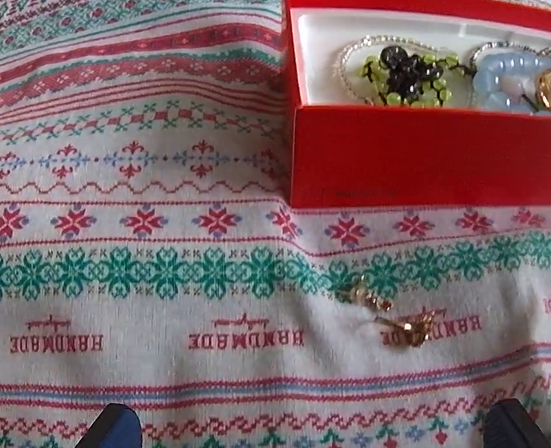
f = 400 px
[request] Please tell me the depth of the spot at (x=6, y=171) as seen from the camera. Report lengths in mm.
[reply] The depth of the spot at (x=6, y=171) is 187 millimeters.
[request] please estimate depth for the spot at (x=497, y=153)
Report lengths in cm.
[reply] The spot at (x=497, y=153) appears at a camera distance of 17 centimeters.
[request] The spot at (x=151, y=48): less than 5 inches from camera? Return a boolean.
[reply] False
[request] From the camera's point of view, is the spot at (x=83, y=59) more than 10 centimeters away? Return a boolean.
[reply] True
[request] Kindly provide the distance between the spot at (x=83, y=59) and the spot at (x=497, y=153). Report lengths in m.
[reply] The direct distance between the spot at (x=83, y=59) and the spot at (x=497, y=153) works out to 0.22 meters.
